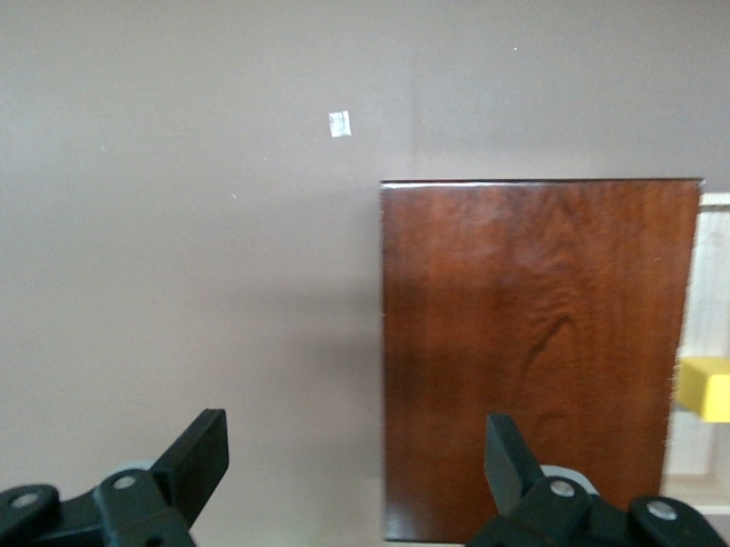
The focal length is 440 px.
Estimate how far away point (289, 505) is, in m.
0.666
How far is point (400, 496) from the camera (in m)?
0.417
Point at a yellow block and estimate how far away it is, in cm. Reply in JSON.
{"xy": [703, 384], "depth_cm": 43.0}
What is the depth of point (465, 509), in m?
0.416
